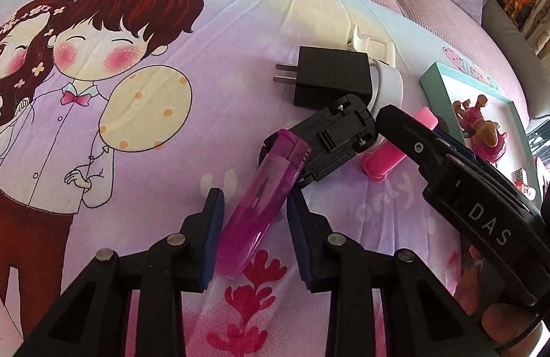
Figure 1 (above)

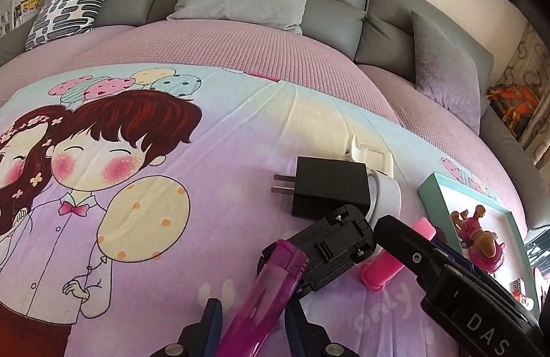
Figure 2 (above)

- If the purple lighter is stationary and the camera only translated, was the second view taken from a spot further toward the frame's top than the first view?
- yes
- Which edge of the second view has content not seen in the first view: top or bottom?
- top
